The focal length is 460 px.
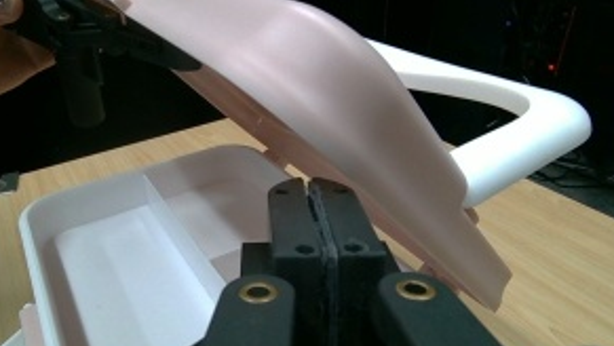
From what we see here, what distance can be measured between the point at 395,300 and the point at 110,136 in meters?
1.101

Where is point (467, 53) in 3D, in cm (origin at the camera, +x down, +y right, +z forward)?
(-41.2, 55.1, 164.5)

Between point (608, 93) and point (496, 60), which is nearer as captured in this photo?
point (496, 60)

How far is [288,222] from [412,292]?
0.029 m

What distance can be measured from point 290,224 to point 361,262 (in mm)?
18

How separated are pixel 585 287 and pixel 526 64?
1.708 meters

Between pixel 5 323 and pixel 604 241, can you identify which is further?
pixel 604 241

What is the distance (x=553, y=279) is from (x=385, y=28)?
1279 mm

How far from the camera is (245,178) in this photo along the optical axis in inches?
12.88

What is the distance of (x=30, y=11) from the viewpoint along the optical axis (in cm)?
22.9

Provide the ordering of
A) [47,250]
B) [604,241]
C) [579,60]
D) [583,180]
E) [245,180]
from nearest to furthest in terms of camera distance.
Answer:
[47,250] < [245,180] < [604,241] < [583,180] < [579,60]

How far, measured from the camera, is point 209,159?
0.322m

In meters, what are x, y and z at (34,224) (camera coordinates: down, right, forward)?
(0.030, -0.159, 0.254)

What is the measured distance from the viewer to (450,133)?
1.774 meters

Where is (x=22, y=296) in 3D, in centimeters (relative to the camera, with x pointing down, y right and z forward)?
(10.6, -24.5, 37.1)

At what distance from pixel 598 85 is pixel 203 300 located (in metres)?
2.081

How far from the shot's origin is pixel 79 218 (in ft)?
0.920

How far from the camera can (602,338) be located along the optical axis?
350 mm

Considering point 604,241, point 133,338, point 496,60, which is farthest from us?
point 496,60

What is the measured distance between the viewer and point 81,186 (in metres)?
0.276

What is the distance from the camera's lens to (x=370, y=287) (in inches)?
3.17

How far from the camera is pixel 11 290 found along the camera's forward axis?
0.377 m

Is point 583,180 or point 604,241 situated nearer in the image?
point 604,241
